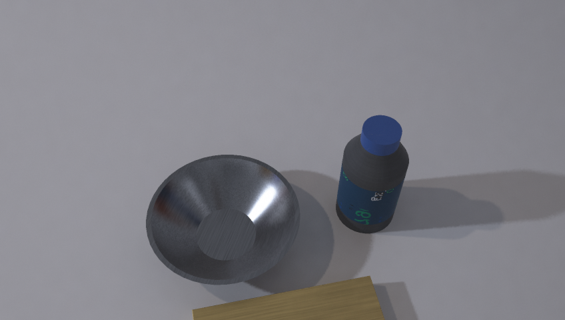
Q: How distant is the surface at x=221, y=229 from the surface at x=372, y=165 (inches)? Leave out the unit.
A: 5.8
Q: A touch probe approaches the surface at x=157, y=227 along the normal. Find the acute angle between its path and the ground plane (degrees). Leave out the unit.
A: 41
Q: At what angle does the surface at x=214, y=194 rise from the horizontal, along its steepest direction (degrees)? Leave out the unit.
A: 40
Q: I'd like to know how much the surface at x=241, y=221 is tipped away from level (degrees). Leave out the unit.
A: 0
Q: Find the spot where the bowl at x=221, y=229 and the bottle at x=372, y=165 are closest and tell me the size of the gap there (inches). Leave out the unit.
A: 1.5
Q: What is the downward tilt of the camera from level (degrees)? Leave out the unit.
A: 52
